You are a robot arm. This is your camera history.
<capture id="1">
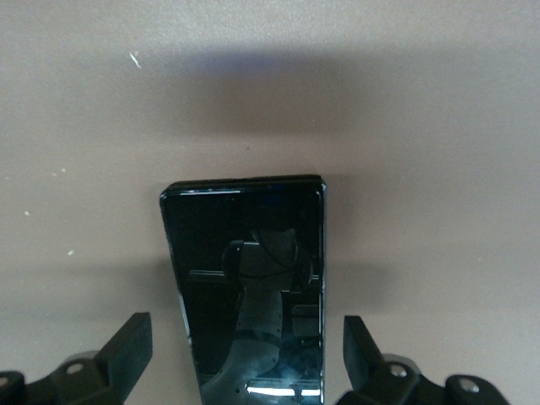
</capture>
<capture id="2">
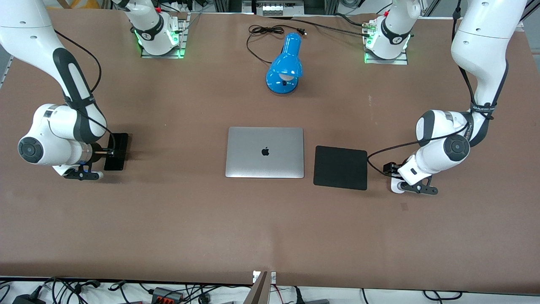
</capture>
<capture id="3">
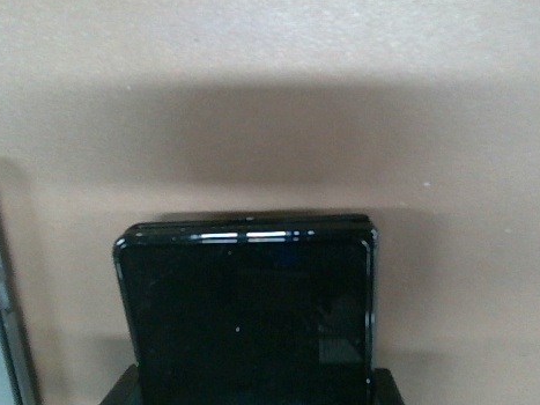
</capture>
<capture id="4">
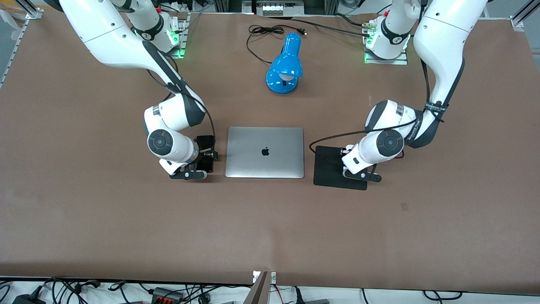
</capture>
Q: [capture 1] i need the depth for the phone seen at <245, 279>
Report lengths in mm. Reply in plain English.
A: The depth of the phone seen at <245, 279> is 153 millimetres.
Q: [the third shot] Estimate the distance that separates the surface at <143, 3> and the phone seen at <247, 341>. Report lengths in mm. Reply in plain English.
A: The estimated distance from the phone seen at <247, 341> to the surface at <143, 3> is 98 millimetres.
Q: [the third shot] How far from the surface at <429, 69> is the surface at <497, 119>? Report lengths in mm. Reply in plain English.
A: The vector from the surface at <497, 119> to the surface at <429, 69> has a length of 24 millimetres.
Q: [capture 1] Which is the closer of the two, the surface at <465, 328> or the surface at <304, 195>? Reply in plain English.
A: Of the surface at <304, 195> and the surface at <465, 328>, the one nearer the lens is the surface at <304, 195>.
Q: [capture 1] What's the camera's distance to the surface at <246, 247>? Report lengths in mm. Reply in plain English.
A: In camera coordinates, the surface at <246, 247> has a depth of 147 millimetres.
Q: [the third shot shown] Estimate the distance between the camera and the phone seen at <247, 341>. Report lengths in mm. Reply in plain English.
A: Looking through the camera, the phone seen at <247, 341> is about 128 millimetres away.
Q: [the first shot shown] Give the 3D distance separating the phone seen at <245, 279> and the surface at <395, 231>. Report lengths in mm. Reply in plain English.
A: Going straight from the phone seen at <245, 279> to the surface at <395, 231> covers 74 millimetres.
